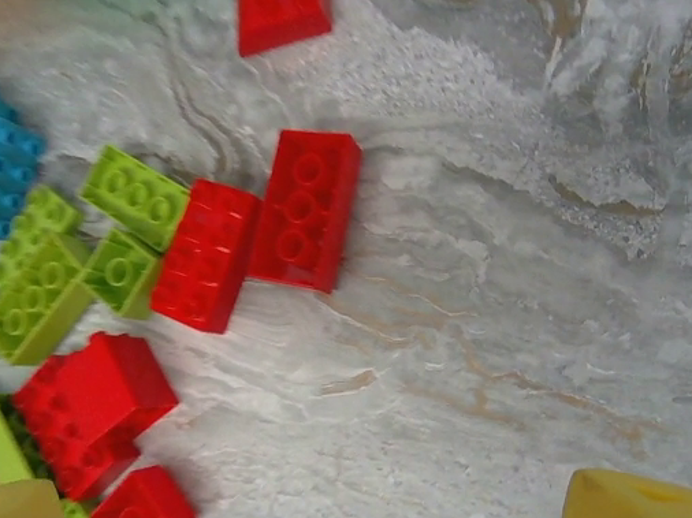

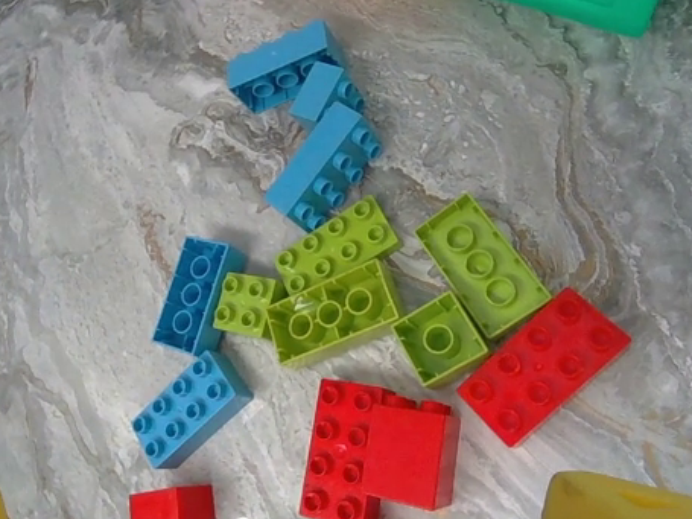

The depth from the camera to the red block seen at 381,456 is 25.0 cm.
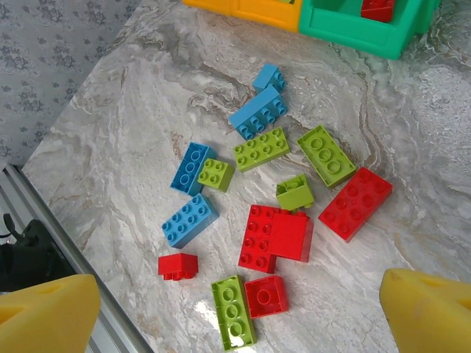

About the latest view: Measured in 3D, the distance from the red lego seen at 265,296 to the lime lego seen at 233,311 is 4.1 cm.
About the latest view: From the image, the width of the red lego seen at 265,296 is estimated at 3.6 cm.
